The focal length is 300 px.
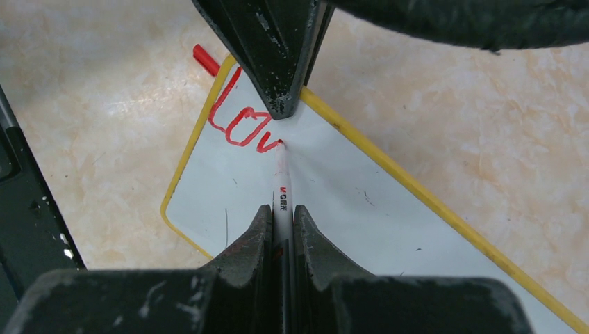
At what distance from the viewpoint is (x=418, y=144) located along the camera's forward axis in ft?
1.168

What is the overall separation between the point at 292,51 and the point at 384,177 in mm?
88

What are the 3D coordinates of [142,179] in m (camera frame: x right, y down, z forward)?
(-0.166, 0.012, 0.326)

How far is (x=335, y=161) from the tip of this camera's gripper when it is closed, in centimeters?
5.2

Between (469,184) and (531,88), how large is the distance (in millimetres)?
149

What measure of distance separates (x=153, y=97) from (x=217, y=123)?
0.570 ft

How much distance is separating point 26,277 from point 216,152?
0.887ft

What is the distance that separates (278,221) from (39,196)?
329 millimetres

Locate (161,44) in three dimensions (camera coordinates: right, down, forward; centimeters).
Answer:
(-14.9, -13.9, 33.4)

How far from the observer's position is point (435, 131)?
359 mm

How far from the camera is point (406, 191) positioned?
0.576ft

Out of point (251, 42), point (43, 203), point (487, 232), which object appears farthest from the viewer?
point (487, 232)

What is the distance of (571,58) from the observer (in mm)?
380

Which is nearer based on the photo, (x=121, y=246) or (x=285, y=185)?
(x=285, y=185)

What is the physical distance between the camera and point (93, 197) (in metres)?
0.321

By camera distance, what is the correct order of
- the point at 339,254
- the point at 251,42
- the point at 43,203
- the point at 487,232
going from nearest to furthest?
the point at 339,254 < the point at 251,42 < the point at 43,203 < the point at 487,232

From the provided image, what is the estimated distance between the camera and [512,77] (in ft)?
1.217

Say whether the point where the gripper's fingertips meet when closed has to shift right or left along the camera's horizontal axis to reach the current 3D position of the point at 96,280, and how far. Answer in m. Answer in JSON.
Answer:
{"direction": "left", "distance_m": 0.018}

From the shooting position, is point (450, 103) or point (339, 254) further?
point (450, 103)

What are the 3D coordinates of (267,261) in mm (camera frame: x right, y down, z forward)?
(-7, 25, 81)

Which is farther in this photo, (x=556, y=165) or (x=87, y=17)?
(x=556, y=165)

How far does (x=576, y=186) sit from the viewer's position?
0.372 m

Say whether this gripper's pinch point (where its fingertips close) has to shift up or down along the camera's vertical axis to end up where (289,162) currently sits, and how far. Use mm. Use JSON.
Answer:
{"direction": "up", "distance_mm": 25}

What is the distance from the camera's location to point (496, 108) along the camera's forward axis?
367 mm

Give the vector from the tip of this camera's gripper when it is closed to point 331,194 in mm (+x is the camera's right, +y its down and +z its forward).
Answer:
(28, -4, 50)

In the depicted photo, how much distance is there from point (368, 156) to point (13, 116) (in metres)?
0.375

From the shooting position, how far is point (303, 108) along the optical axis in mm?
168
